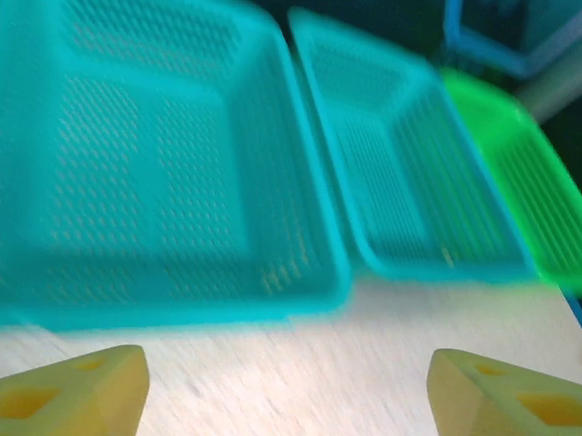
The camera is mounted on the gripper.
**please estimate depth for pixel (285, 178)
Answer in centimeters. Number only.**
37.0

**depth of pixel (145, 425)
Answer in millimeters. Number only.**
277

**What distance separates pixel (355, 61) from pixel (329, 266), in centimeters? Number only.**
35.7

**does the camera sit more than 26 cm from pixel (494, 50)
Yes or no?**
yes

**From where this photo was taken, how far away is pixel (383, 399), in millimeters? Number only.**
385

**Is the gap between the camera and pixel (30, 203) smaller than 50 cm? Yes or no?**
yes

